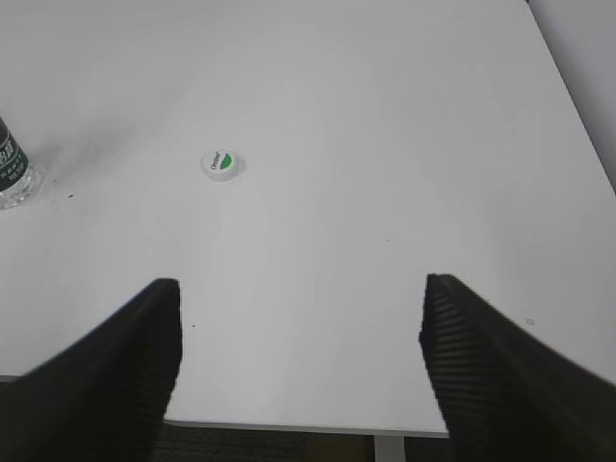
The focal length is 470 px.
<question>In the real world, how wide is the white cap at x=218, y=164? (in millimetres)</question>
<answer>34 mm</answer>
